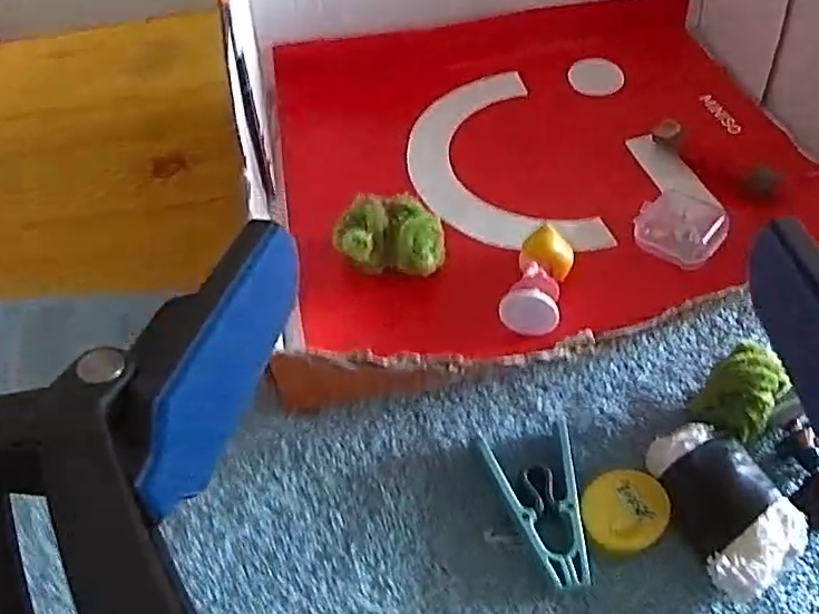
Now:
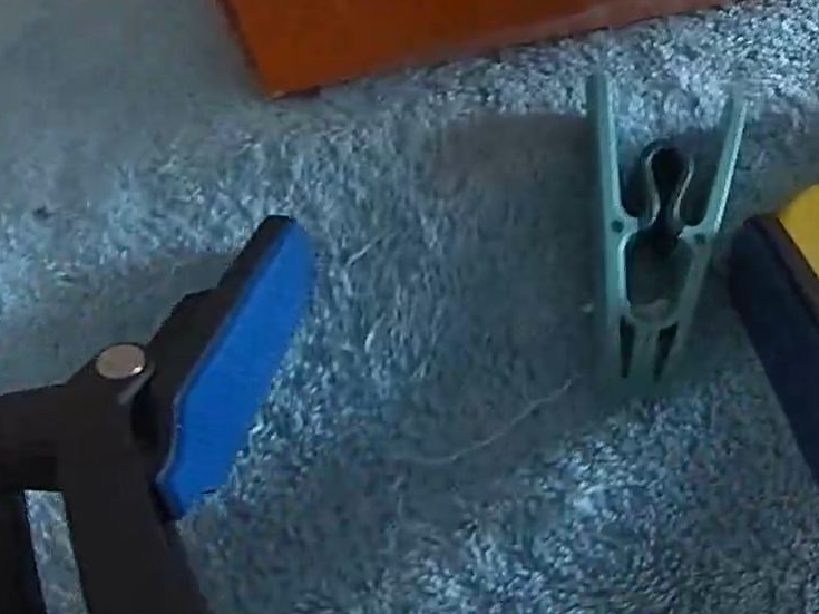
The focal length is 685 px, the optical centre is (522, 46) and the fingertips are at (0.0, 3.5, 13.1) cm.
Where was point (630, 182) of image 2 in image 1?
[519, 488]
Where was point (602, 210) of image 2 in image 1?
[509, 506]
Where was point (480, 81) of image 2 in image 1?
[415, 408]
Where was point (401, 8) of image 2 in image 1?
[365, 380]
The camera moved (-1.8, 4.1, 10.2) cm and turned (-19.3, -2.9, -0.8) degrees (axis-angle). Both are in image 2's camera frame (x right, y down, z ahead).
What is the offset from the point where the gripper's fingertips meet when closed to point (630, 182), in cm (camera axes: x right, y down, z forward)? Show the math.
Same point in image 1: (519, 488)
Lens distortion: too large to triangulate
Depth ≈ 12.6 cm
Right of the camera = (x − centre x) × depth / focal length = (630 − 522) × 12.6 / 685 = 2.0 cm
Down from the camera = (y − centre y) × depth / focal length = (182 − 46) × 12.6 / 685 = 2.5 cm
Offset = (right, down, depth) − fingertips = (2.0, 2.5, 12.6) − (0.0, 3.5, 13.1) = (2.0, -1.0, -0.5) cm
Is that point where the fingertips would close? maybe
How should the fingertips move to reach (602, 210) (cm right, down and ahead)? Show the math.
Same point in image 1: (509, 506)
Lens distortion: too large to triangulate
Depth ≈ 11.8 cm
Right of the camera = (x − centre x) × depth / focal length = (602 − 522) × 11.8 / 685 = 1.4 cm
Down from the camera = (y − centre y) × depth / focal length = (210 − 46) × 11.8 / 685 = 2.8 cm
Offset = (right, down, depth) − fingertips = (1.4, 2.8, 11.8) − (0.0, 3.5, 13.1) = (1.4, -0.7, -1.3) cm
Is that point where the fingertips would close? yes
